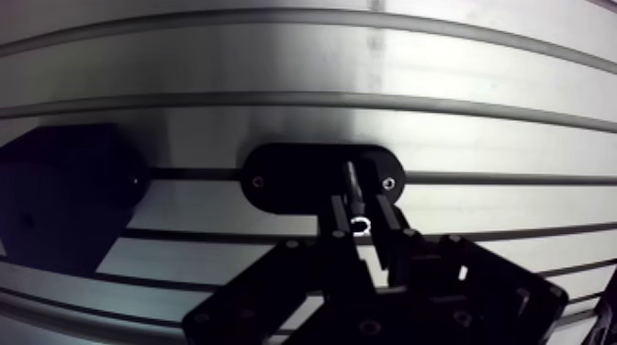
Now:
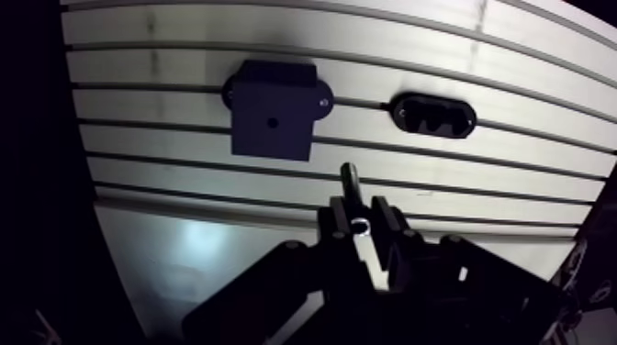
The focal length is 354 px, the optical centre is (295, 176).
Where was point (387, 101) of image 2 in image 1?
[234, 164]
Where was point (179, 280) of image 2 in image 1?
out of view
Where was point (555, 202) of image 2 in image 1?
[563, 274]
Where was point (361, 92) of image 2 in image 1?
[189, 155]
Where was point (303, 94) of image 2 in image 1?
[49, 172]
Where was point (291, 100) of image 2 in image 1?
[39, 182]
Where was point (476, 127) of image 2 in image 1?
[408, 188]
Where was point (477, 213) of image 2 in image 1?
hidden
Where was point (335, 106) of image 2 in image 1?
[155, 183]
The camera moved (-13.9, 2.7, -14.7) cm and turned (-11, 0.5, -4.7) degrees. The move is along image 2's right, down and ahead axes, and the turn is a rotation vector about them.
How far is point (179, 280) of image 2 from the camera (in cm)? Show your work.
In image 1: out of view, so can't triangulate
Depth ≈ 54.1 cm
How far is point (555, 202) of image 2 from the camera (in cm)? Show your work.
In image 1: (563, 274)
Lens distortion: too large to triangulate
Depth ≈ 43.8 cm
